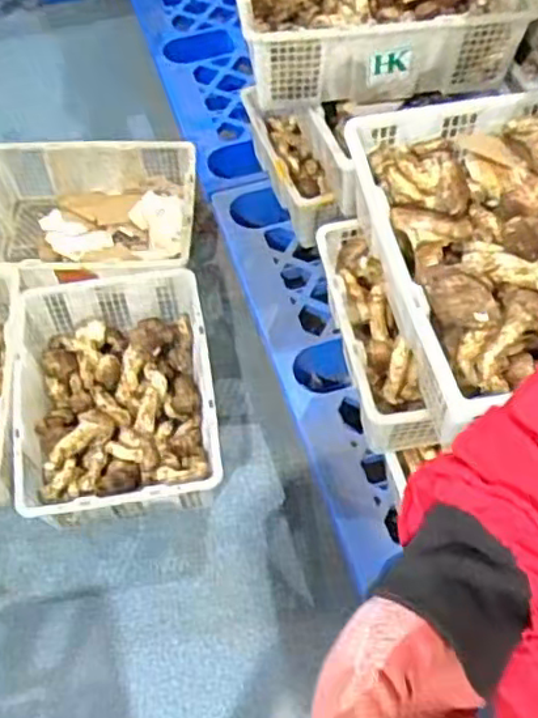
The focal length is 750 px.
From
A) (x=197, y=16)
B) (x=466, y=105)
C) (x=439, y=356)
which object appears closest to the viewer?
(x=439, y=356)

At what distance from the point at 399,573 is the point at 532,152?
81.9 cm

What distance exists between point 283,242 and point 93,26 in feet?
3.222

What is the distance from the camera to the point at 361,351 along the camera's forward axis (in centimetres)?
101.9

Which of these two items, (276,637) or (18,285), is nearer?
(276,637)

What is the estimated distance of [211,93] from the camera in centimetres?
174.8

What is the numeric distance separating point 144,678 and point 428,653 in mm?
1049

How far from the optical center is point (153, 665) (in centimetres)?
125.5

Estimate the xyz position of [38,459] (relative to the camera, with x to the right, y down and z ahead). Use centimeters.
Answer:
(-40.7, 17.8, 132.6)

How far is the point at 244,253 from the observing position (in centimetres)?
153.1

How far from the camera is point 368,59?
1.184 meters

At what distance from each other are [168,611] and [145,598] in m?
0.046

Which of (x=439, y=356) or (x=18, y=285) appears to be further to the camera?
(x=18, y=285)

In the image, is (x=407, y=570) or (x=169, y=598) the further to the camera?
(x=169, y=598)

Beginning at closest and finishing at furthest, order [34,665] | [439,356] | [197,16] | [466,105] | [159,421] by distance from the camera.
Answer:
[439,356], [466,105], [34,665], [159,421], [197,16]

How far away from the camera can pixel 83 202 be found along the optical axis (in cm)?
170.6

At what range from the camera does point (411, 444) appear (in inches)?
43.94

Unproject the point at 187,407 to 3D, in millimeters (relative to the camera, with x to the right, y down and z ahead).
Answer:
(-158, 94, 1458)

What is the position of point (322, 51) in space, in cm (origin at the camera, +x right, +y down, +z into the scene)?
(8.3, -47.4, 115.2)

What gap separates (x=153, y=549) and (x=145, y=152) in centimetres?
85.1

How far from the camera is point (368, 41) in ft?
3.725

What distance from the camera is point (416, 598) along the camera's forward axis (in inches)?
13.45

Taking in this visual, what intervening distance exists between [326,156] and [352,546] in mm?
742
